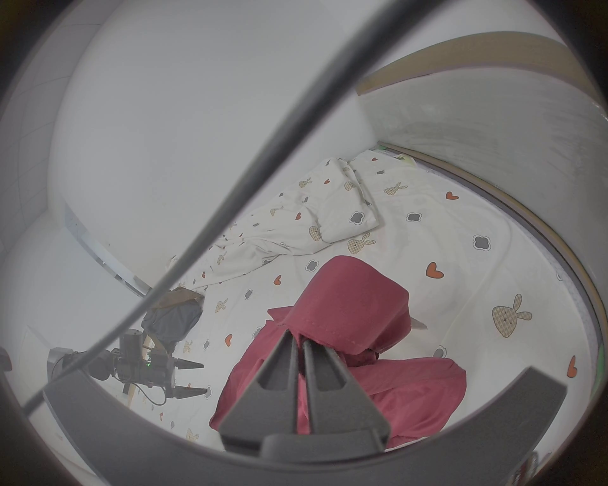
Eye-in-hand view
In this picture, how far from the camera is the point at x=425, y=223?
Answer: 38.0 cm
What distance separates the point at x=166, y=193 from the point at x=225, y=146?
Answer: 61.0 cm
In the actual world, the point at x=425, y=223 is how far from the point at x=341, y=180?
Answer: 36.1 cm
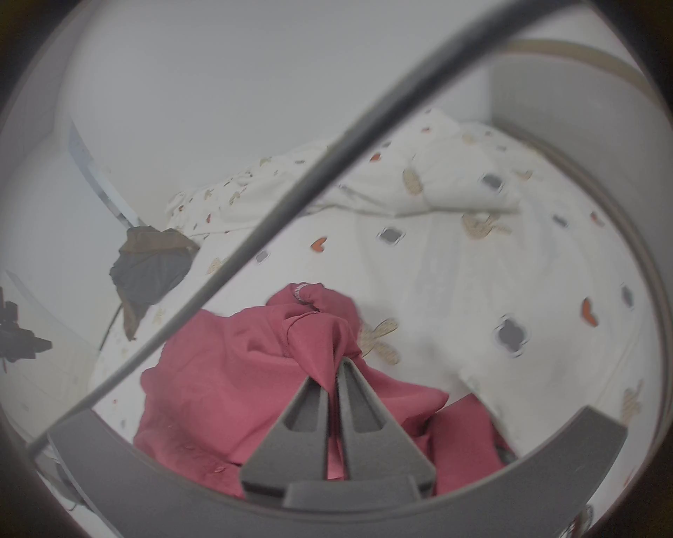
In this picture, how far from the camera is the point at x=381, y=332?
Answer: 21.0 cm
What distance separates the point at x=399, y=335 from the point at x=310, y=252?
Answer: 22.2 cm
In the actual world, the point at x=230, y=153 is how far from the point at x=381, y=332?
Answer: 115.6 cm
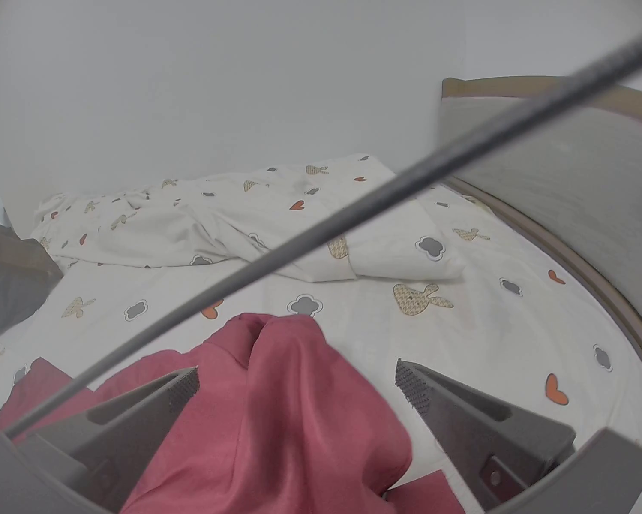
In this picture, how far from the camera is the point at x=204, y=193?
Answer: 61.6 cm
What distance separates the point at x=123, y=167 from the point at x=482, y=199?
Answer: 144.1 cm
In the actual world, the point at x=392, y=306 is how far from the point at x=303, y=378?
Answer: 20.9 cm
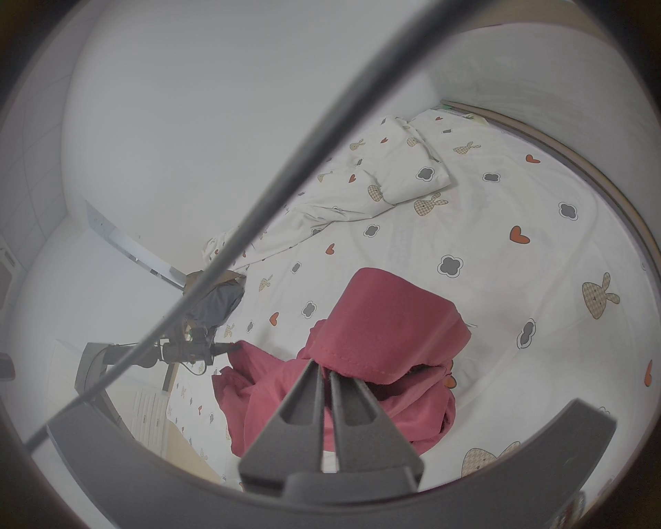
In this picture, how far from the camera is the point at x=396, y=227?
Answer: 42.3 cm
What distance separates the point at x=488, y=294 from the point at x=422, y=183?
Answer: 29.1 cm
In the actual world, the point at x=222, y=226 is how far from the point at x=209, y=299?
Answer: 85.5 cm
